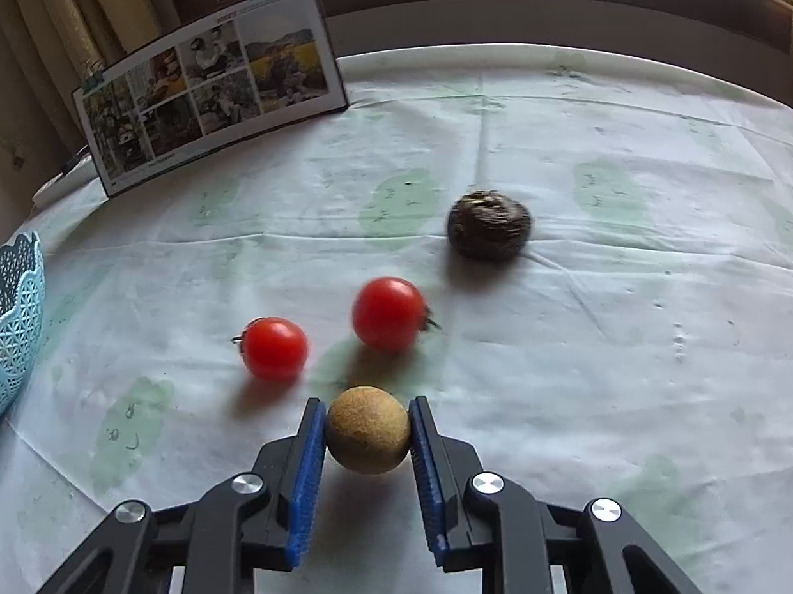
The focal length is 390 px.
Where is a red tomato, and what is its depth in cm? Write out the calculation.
Position in the image: (273, 344)
Opposite edges: (240, 349), (307, 349)
Size in pixels = 307 - 240 = 67 px
Physical size ~ 2.7 cm
Distance = focal length * physical size / size in pixels = 390 * 2.7 / 67 = 15.7 cm
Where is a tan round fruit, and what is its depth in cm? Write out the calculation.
Position in the image: (369, 425)
Opposite edges: (367, 386), (367, 474)
Size in pixels = 474 - 386 = 88 px
Physical size ~ 2.6 cm
Distance = focal length * physical size / size in pixels = 390 * 2.6 / 88 = 11.5 cm
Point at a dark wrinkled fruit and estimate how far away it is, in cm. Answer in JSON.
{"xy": [489, 226], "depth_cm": 16.4}
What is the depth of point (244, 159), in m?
0.318
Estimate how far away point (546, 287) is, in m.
0.158
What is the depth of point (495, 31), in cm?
52.2
